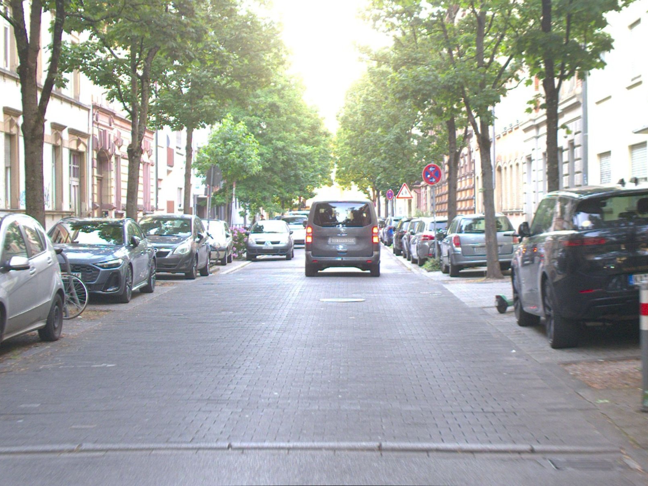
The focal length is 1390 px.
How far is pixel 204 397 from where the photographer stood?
12023 mm

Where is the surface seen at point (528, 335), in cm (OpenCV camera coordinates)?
(261, 117, 1765)

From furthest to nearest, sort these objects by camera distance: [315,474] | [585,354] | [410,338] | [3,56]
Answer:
[3,56]
[410,338]
[585,354]
[315,474]

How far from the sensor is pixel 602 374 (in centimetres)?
1359

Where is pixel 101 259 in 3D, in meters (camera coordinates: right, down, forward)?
(-3.76, 0.28, 23.41)

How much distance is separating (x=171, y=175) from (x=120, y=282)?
3782cm

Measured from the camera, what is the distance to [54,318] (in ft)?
54.5

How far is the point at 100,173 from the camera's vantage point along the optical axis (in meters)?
44.6

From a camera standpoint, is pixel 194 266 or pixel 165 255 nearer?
pixel 165 255

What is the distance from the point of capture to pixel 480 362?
587 inches

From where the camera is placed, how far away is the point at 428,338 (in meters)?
17.5

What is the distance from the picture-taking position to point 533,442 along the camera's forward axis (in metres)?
9.82

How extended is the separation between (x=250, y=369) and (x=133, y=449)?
4576 millimetres

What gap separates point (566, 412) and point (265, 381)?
10.4 ft

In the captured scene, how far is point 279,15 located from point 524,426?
29331 mm

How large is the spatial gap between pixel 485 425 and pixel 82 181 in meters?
32.1

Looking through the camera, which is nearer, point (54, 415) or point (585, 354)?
point (54, 415)

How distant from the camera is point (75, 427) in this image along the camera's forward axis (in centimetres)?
1054

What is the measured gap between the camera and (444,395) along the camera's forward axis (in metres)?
12.3

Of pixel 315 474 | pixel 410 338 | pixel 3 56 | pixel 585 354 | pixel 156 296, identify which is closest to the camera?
pixel 315 474

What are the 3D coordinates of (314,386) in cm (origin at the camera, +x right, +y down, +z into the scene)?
(-9, 131, 1276)

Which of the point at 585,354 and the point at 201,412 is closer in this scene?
the point at 201,412

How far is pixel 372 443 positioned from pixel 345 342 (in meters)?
7.33
